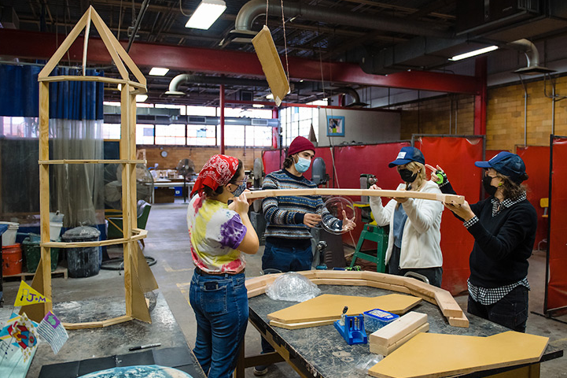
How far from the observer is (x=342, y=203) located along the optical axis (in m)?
3.00

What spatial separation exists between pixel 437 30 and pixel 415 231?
5.08 metres

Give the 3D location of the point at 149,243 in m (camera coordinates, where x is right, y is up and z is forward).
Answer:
(-2.46, -1.01, 7.89)

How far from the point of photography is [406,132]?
12140mm

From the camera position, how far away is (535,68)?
6204 mm

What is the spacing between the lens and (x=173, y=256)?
22.7ft

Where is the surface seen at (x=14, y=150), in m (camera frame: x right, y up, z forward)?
(-3.62, 0.52, 5.79)

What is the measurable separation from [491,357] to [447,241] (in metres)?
3.23

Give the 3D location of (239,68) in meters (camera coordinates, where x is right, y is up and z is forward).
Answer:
(-0.81, 2.23, 7.96)

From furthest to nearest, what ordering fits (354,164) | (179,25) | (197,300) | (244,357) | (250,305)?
(179,25) → (354,164) → (244,357) → (250,305) → (197,300)

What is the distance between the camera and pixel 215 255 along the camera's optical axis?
6.22 feet

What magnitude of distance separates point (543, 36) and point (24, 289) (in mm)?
8955

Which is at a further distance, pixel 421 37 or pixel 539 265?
pixel 421 37

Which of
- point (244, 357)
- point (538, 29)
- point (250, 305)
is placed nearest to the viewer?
point (250, 305)

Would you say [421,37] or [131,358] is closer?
[131,358]

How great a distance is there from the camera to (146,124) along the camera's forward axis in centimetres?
1789

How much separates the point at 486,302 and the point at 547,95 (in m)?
7.24

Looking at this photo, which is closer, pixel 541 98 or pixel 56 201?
pixel 56 201

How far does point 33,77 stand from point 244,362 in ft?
16.3

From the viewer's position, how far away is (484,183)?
97.9 inches

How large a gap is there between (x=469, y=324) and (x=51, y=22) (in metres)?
8.76

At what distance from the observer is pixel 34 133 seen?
5.83 m

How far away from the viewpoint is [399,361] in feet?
5.24
